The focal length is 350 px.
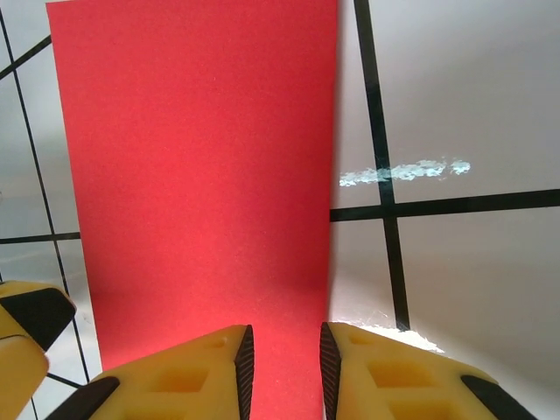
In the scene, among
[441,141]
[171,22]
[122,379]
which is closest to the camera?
[122,379]

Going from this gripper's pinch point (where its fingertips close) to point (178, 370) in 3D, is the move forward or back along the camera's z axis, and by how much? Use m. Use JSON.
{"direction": "back", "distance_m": 0.023}

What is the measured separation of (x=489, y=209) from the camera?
0.085 meters

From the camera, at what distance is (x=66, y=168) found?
0.606 ft

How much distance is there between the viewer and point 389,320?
0.340 feet

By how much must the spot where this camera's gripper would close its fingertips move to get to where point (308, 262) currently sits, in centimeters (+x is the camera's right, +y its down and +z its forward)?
(0.7, -1.9, 2.0)

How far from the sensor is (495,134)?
8.1cm

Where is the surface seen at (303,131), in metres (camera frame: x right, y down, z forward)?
(0.007, -0.025, 0.105)

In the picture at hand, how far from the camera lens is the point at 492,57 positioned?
0.079 meters

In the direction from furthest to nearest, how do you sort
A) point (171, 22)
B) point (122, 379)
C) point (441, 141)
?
point (171, 22)
point (441, 141)
point (122, 379)

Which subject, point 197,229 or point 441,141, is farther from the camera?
point 197,229

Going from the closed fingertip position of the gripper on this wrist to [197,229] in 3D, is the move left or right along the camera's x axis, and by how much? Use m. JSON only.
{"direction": "left", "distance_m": 0.032}

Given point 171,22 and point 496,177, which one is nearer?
point 496,177

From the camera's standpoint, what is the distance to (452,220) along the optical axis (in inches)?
3.52

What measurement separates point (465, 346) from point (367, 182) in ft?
0.171

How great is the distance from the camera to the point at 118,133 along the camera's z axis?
0.132 meters

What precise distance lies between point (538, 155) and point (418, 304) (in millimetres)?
48

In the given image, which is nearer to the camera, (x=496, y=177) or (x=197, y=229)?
(x=496, y=177)

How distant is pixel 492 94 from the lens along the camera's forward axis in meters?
0.080

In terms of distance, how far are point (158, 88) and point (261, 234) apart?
64 mm

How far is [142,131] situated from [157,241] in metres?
0.042

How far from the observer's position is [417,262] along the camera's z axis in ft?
0.315

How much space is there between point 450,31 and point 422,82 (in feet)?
0.041

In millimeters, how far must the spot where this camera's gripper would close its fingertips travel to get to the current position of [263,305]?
30

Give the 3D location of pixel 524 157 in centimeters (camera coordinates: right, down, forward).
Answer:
(5.7, -1.3, 7.9)

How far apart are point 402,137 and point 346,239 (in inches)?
1.34

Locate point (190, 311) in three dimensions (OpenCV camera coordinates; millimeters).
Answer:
(-35, 39, 136)
